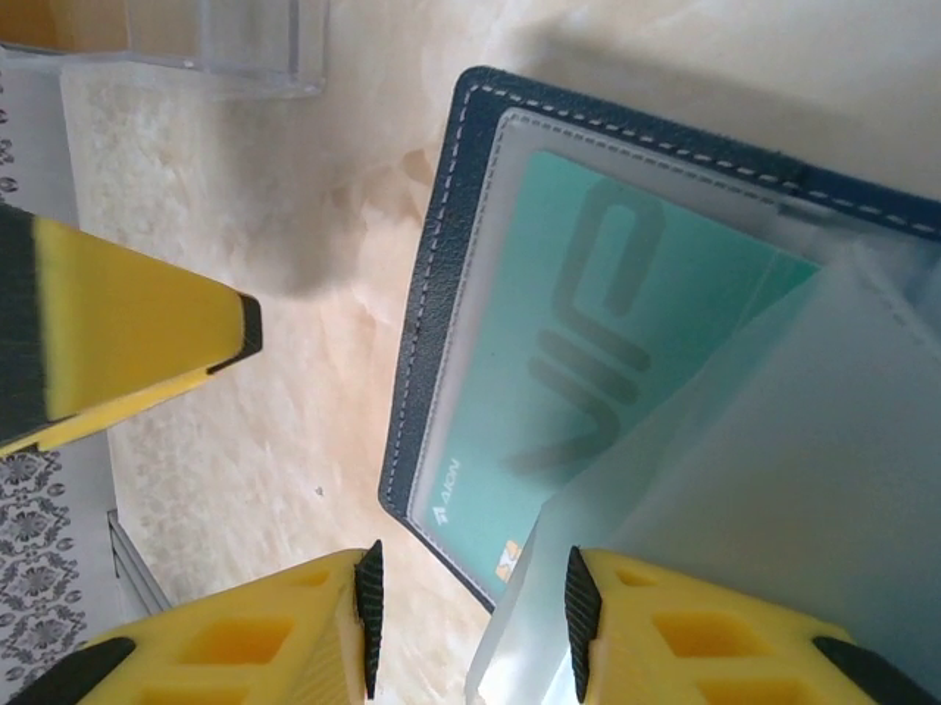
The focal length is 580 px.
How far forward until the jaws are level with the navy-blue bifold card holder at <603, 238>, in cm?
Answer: 1.8 cm
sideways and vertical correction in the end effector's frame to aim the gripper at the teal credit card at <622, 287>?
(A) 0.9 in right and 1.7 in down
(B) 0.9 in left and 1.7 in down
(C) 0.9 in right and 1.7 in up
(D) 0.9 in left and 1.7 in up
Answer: C
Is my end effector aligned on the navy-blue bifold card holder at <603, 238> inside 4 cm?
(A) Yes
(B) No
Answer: B
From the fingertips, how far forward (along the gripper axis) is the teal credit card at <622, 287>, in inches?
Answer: 0.6 in
